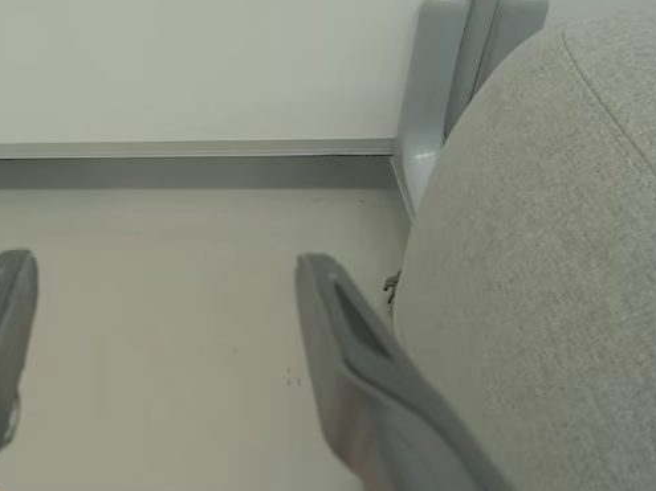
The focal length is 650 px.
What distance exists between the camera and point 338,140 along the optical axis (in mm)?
702

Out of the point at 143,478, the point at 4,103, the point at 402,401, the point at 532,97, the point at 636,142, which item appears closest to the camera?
the point at 402,401

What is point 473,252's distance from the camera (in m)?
0.335

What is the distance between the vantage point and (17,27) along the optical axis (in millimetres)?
565

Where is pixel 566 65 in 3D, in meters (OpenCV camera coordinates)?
(0.106, -0.083, 0.335)

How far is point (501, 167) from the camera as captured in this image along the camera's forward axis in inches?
13.16

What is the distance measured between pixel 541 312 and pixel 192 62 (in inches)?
17.61

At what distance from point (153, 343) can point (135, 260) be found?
112 mm

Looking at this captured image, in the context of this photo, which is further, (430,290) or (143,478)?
(143,478)

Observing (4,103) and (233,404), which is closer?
(233,404)

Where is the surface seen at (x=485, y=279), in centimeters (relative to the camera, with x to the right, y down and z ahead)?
(6.7, 1.5, 32.0)

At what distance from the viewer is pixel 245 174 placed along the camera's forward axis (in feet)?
2.526

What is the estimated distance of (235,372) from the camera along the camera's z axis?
0.566 meters

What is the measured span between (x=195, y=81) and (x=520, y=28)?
29.3cm

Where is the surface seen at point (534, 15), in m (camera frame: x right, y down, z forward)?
(0.174, -0.201, 0.623)

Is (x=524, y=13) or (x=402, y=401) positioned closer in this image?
(x=402, y=401)

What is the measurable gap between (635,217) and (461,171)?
0.410ft

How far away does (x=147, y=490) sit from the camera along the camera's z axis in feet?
1.572

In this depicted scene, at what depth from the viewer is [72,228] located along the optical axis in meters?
0.675

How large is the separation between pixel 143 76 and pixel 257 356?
0.294 meters

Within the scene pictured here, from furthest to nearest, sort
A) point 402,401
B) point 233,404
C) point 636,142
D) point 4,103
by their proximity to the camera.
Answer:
point 4,103 > point 233,404 > point 636,142 > point 402,401

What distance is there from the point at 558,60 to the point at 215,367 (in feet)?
1.182

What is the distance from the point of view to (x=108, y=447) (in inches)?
19.66
